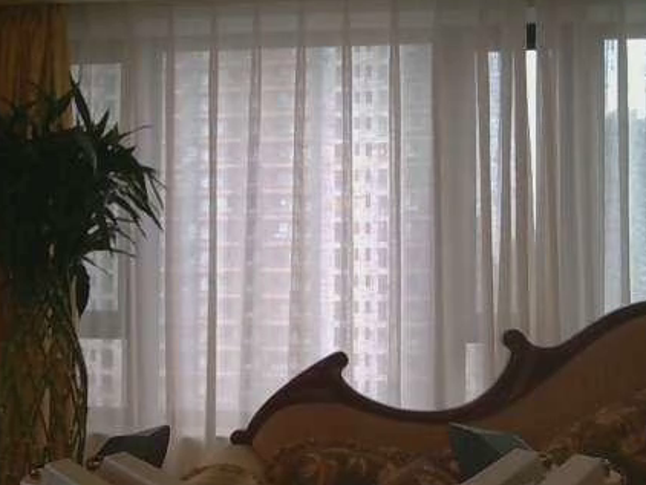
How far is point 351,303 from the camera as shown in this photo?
2.529 metres

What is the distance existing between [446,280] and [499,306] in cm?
24.5

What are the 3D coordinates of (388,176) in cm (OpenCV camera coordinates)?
(26.7, -27.0, 258.6)

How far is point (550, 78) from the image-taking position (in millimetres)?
2650

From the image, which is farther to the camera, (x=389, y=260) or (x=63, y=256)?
(x=389, y=260)

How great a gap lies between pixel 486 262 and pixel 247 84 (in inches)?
49.41

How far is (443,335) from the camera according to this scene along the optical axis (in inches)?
98.80

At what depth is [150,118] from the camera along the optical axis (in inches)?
103.34

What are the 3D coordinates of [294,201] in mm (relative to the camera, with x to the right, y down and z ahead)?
(-124, -171, 2576)

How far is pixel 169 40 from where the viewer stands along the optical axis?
2656 millimetres

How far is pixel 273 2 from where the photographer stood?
2662 mm

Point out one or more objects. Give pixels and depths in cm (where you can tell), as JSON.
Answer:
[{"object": "curtained window", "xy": [430, 201]}, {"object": "potted plant", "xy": [40, 259], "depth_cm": 178.2}]

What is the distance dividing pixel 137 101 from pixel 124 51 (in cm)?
23.1

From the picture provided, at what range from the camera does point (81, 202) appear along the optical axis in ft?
5.999

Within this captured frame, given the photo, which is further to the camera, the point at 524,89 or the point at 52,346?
the point at 524,89

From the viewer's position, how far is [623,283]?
100.30 inches

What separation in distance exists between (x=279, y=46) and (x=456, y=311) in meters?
1.349
